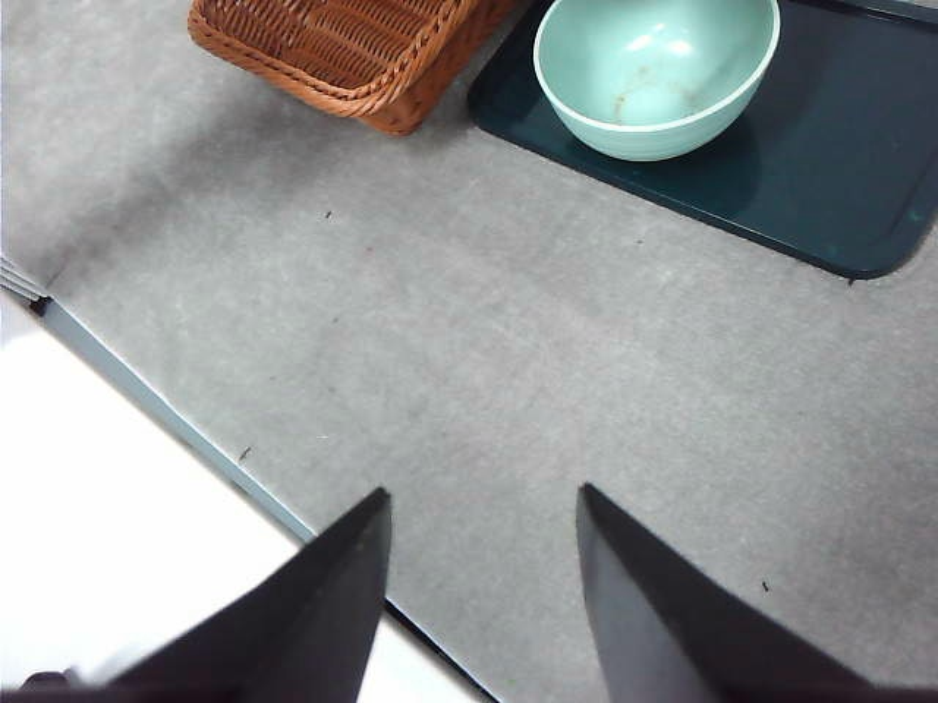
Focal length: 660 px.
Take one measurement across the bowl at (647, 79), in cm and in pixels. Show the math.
Actual size ≈ 10.6 cm
Edges: (538, 80), (759, 80)
Apparent size = 759 − 538 = 221 px
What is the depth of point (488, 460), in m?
0.336
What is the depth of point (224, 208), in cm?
45.3
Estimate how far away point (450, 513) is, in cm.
33.0
